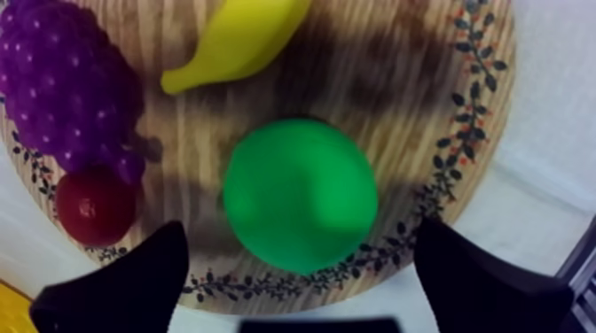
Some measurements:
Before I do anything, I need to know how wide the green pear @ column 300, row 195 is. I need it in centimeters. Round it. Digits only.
7
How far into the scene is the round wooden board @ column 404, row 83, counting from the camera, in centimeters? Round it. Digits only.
17
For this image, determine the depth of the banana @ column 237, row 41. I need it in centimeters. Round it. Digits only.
14
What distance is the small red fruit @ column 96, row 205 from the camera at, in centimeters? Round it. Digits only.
16
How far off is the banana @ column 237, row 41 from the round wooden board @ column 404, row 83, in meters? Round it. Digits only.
0.09
